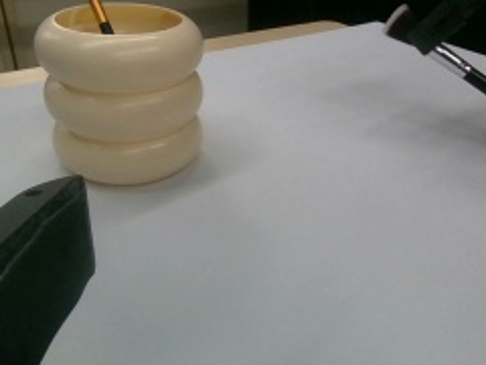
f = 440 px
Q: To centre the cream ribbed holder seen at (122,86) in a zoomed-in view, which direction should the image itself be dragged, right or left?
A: Right.
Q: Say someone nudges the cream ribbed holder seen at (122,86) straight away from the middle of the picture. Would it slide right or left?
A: Left.
